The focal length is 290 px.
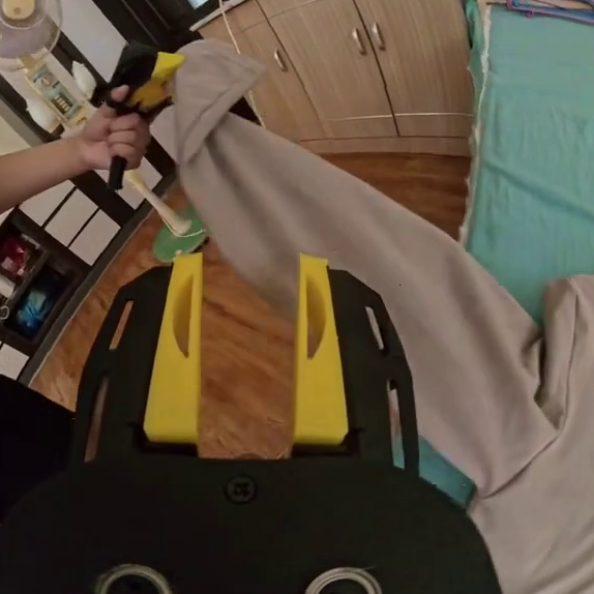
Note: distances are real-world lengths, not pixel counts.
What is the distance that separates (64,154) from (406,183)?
3.872 feet

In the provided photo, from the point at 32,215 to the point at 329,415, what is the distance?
6.867 ft

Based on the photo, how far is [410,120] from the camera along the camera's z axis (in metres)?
1.047

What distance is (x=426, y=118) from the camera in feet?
3.295

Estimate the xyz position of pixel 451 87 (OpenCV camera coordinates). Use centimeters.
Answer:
(61.4, -72.9, 83.6)

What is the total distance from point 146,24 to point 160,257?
5.717 ft

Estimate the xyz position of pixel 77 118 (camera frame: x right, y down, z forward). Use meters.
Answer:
(-0.905, -0.750, 0.841)

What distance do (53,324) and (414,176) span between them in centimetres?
228.0

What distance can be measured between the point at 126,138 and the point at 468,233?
436mm

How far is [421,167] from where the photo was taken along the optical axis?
3.725ft

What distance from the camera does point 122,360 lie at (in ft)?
0.226

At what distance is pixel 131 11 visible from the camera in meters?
1.178

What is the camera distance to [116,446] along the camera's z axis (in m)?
0.053

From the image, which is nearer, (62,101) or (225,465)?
(225,465)

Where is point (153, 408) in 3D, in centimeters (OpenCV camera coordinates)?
(-3.3, 2.8, 6.2)

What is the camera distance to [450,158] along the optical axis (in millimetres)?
1090

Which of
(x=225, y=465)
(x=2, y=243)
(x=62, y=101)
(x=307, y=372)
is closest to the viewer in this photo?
(x=225, y=465)

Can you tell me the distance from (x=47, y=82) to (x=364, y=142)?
1.453 m

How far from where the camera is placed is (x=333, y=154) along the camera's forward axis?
139.0 cm

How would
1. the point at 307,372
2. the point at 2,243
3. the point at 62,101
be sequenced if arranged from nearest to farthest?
the point at 307,372
the point at 62,101
the point at 2,243

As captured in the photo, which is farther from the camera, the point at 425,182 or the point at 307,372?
the point at 425,182

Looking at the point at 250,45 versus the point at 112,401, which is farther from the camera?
the point at 250,45

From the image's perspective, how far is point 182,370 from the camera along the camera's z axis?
0.071m
